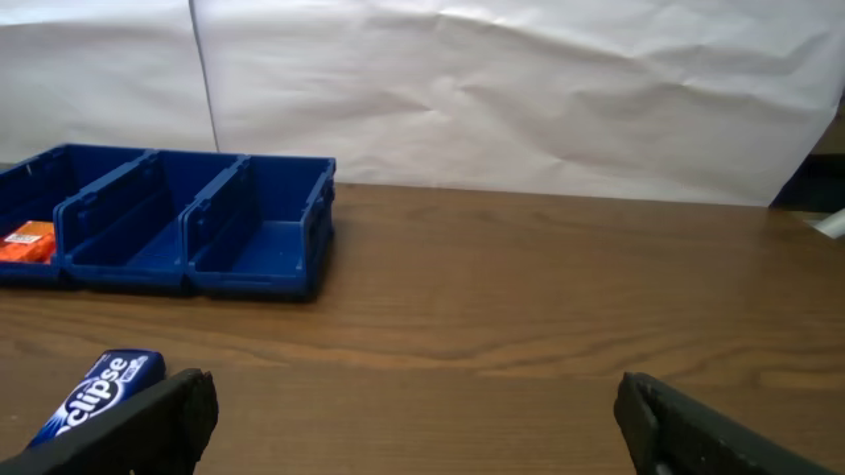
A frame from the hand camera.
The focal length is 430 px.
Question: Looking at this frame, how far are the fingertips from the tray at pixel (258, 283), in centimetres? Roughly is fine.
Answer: 29 centimetres.

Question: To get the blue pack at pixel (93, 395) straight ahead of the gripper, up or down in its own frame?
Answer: Down.

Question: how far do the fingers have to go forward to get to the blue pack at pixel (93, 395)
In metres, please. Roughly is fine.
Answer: 0.10 metres.

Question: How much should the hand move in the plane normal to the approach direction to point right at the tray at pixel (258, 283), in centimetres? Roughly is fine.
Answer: Left by 14 centimetres / down by 12 centimetres.

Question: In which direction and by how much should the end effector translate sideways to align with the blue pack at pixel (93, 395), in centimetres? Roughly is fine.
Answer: Left by 20 centimetres.

